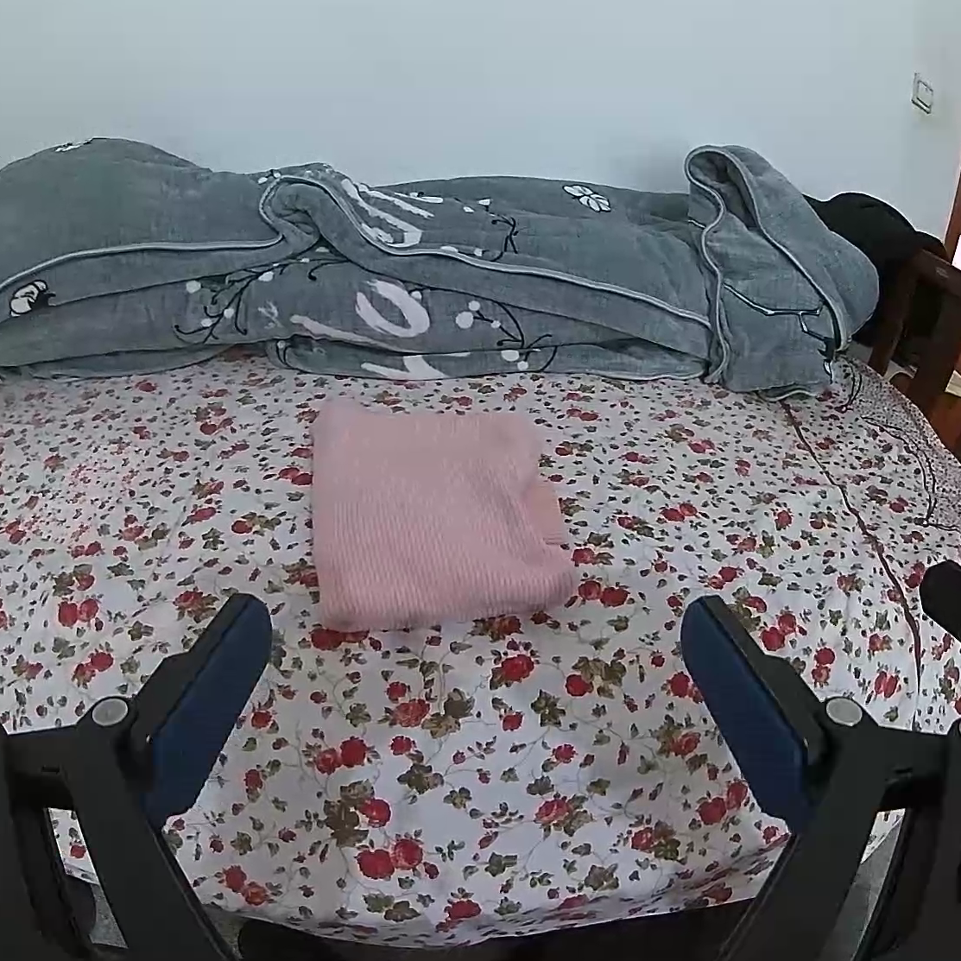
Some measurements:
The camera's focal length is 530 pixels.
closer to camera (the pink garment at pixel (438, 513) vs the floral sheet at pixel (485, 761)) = floral sheet
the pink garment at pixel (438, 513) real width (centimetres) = 19.9
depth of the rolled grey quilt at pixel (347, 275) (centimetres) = 63.4
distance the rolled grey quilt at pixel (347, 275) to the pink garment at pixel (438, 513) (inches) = 14.9
